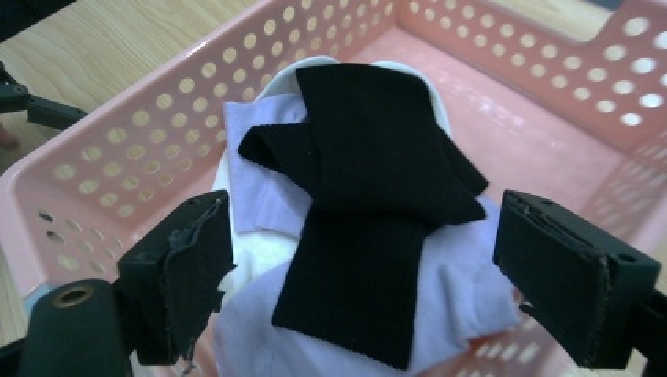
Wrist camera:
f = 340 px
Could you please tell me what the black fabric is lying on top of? Lavender and white fabric
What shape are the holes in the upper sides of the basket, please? Round or oval
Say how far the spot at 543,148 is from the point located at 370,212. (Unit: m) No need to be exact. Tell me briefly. Somewhere around 0.13 meters.
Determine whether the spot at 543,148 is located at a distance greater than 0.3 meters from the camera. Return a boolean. False
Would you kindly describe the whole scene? A pink plastic basket with perforated sides stands on a light wood-grain surface. Inside it are pieces of black, lavender and white fabric piled together. Dark gripper jaws with worn edges reach in from the left and right.
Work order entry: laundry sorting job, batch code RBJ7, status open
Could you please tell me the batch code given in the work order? RBJ7
